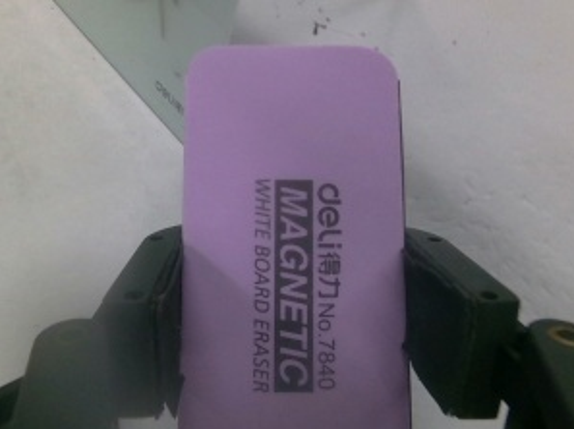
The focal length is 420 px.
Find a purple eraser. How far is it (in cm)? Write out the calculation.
Location: (296, 373)
Edges: (184, 255), (401, 255)
Size in the image = 401 − 184 = 217 px
Physical size ≈ 4.4 cm
Depth = focal length × physical size ÷ size in the image = 420 × 4.4 ÷ 217 = 8.5 cm
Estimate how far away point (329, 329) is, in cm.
8.4
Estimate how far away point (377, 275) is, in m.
0.085
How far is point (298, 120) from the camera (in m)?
0.087
